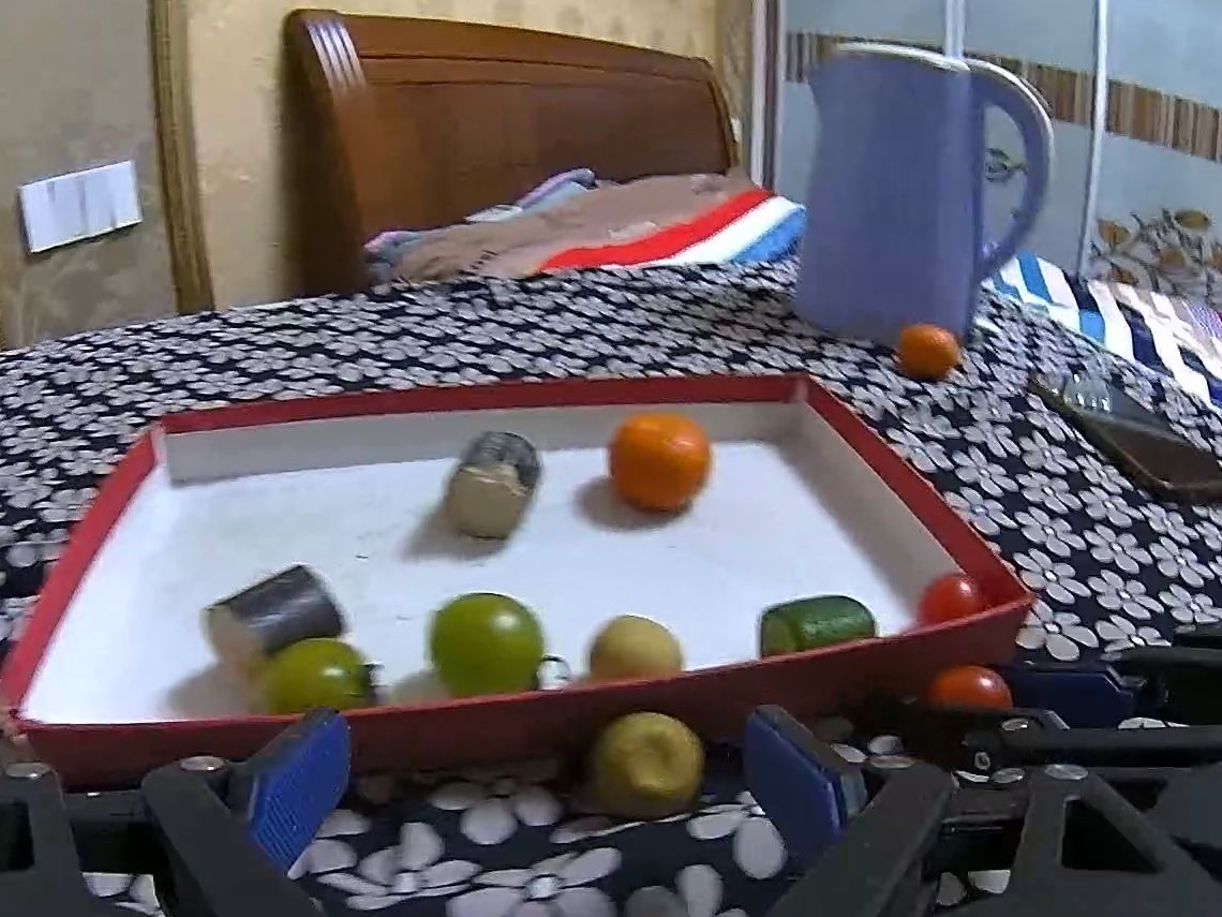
- Can you confirm whether the small orange at (x=660, y=455) is narrower than 2.2 in?
Options: No | Yes
- Yes
- versus the phone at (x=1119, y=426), is the green tomato at (x=488, y=644) farther or closer in camera depth?
Options: farther | closer
- closer
- in this photo, which way does the phone have to slide to end up at the green tomato at (x=488, y=644): right or left?
Options: left | right
- left
- To reach the phone in this image, which way should the green tomato at (x=488, y=644) go vertically?
Options: up | down
- up
- right or left: where does the small orange at (x=660, y=455) have to go to get to the phone?
Options: left | right
- right
- In screen terms, is the green tomato at (x=488, y=644) up or down from the small orange at (x=660, y=455)?
Options: down | up
- down
